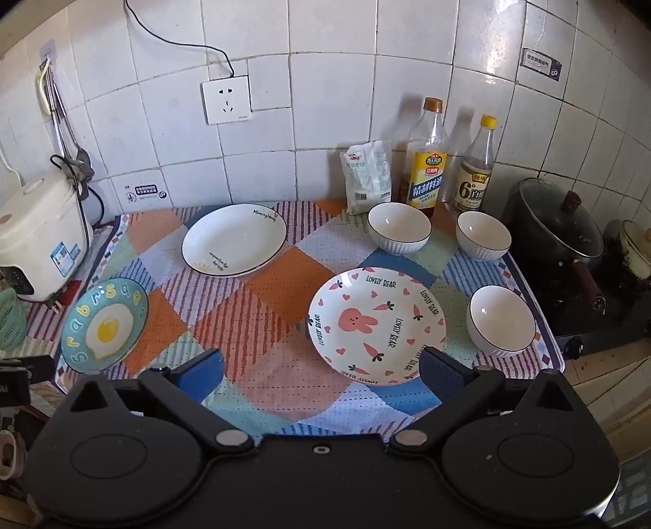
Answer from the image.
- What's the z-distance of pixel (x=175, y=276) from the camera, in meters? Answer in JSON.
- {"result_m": 0.517}
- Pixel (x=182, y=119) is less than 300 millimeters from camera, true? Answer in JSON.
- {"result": false}
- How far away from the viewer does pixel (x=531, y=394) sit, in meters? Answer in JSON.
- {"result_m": 0.066}
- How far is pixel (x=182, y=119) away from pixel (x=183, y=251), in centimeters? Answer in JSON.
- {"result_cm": 26.8}
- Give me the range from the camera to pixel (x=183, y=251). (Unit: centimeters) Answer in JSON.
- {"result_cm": 51.2}
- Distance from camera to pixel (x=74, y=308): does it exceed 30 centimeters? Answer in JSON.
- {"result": true}
